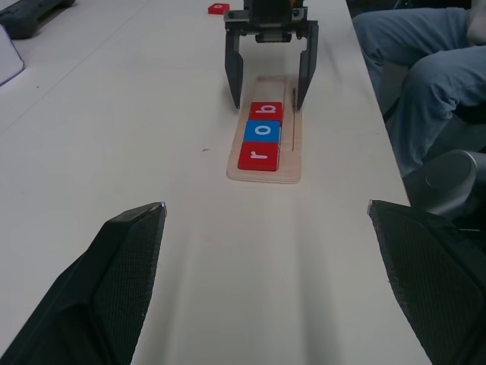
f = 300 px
depth of the blue block 26.6cm or so.
Determine whether the blue block is wider than 2cm. Yes.
Could you estimate how far the pale wooden tray is from the camera? Roughly 23.8cm.
